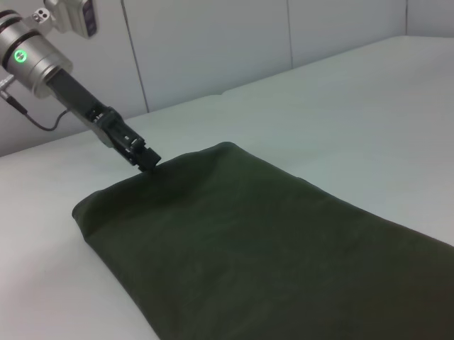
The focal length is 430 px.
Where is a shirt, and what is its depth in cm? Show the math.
Location: (269, 248)
Opposite edges: (86, 240), (439, 240)
Apparent span = 439 - 86 = 353 px
Actual span ~ 34.7 cm
Distance from the camera = focal length * actual span / apparent span = 430 * 34.7 / 353 = 42.3 cm
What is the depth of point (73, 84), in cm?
50.4
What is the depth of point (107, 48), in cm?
82.5
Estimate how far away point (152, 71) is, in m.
0.881
